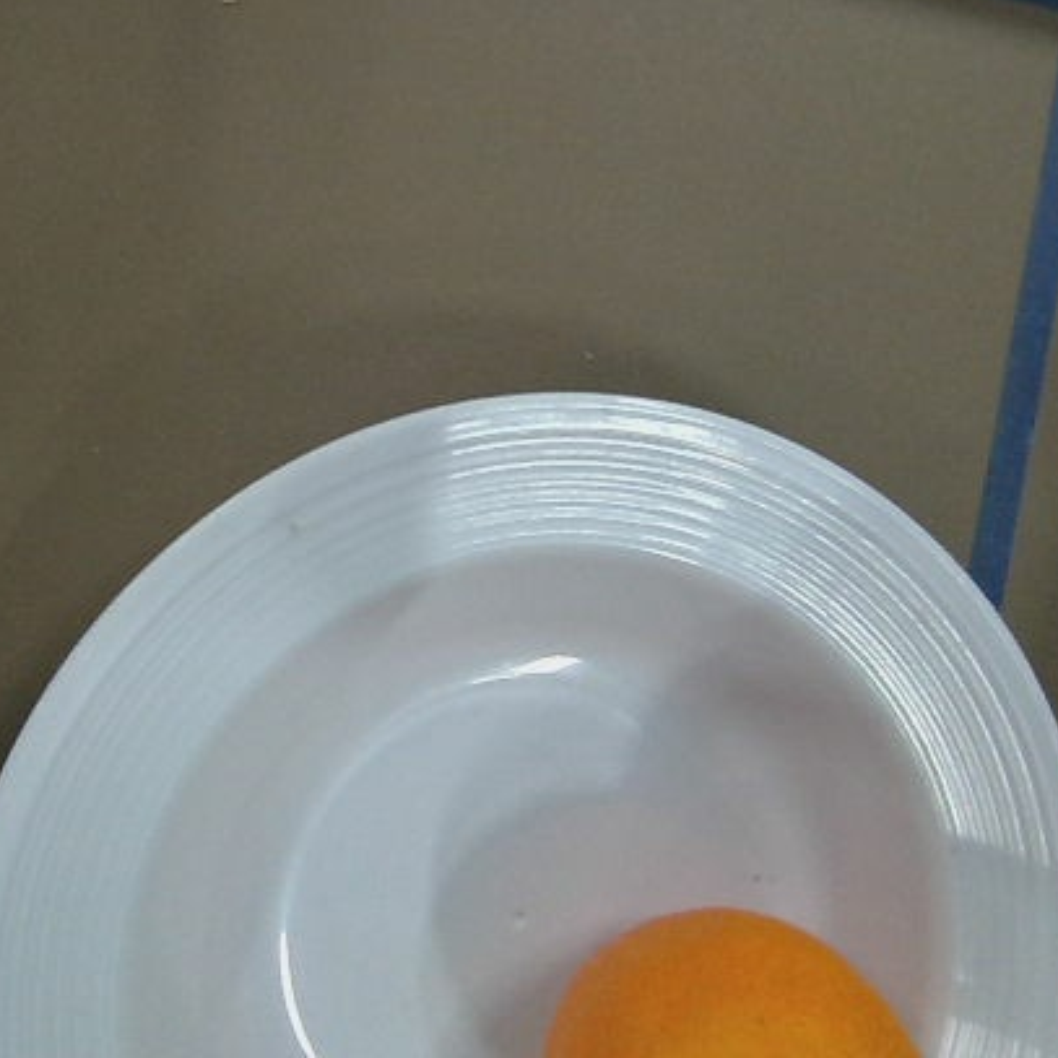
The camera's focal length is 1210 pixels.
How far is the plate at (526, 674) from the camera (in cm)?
23.8
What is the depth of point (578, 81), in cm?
26.2
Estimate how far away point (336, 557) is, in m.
0.222
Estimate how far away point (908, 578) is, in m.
0.240
